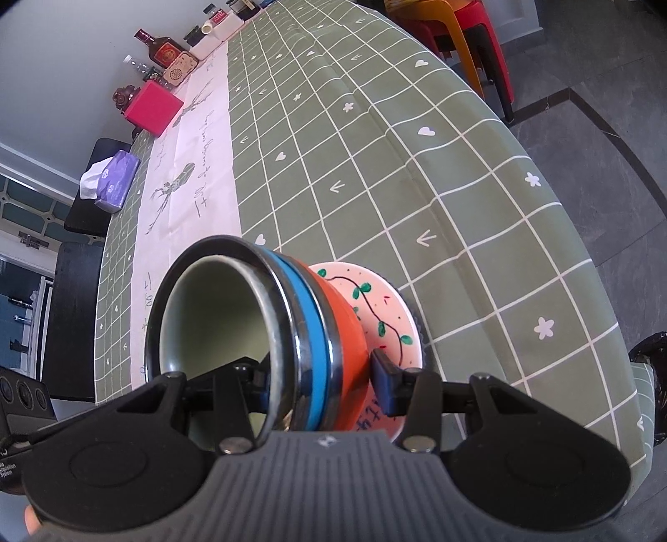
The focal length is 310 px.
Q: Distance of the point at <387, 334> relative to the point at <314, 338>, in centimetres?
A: 9.8 centimetres
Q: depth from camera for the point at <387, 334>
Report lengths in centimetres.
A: 19.7 centimetres
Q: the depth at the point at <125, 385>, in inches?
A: 16.6 inches
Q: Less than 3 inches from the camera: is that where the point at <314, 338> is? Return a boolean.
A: False
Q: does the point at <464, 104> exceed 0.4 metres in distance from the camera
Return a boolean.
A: False
